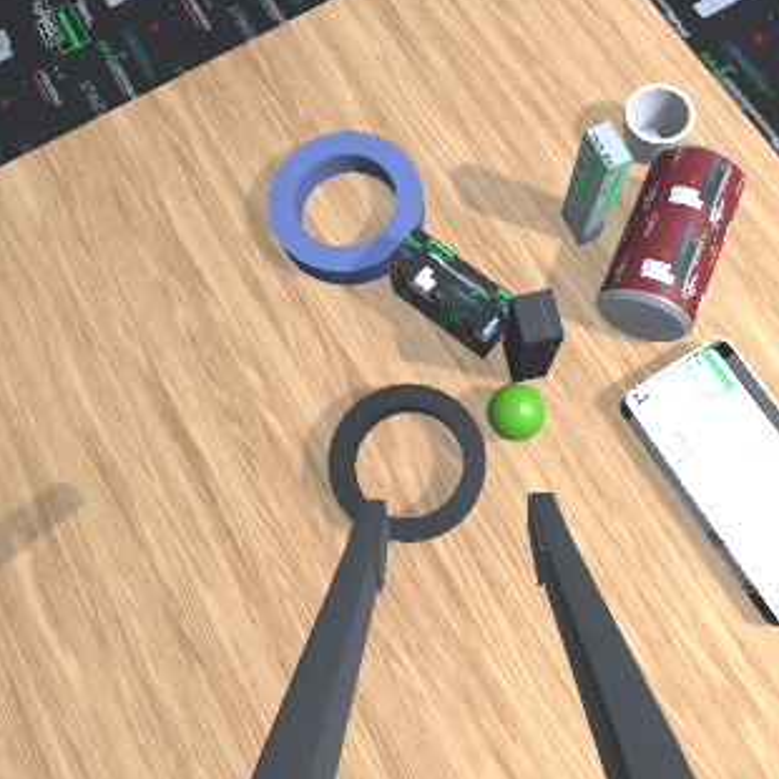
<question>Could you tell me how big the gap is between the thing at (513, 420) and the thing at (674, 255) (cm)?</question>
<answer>about 7 cm</answer>
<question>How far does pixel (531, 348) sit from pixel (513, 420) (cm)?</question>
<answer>about 6 cm</answer>
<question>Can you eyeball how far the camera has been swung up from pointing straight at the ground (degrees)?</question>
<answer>about 16°</answer>
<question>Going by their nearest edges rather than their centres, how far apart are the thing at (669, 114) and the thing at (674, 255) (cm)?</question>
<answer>about 1 cm</answer>
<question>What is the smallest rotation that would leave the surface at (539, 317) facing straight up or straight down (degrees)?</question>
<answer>about 0°</answer>
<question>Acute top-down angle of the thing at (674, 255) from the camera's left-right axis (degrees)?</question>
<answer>about 65°</answer>
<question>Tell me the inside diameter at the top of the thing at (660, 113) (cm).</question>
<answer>about 4 cm</answer>
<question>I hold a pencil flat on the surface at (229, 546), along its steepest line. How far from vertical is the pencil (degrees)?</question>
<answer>about 90°</answer>
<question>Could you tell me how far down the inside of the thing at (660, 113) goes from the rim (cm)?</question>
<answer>about 4 cm</answer>
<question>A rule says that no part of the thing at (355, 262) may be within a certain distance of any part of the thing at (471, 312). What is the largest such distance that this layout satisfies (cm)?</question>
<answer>about 1 cm</answer>
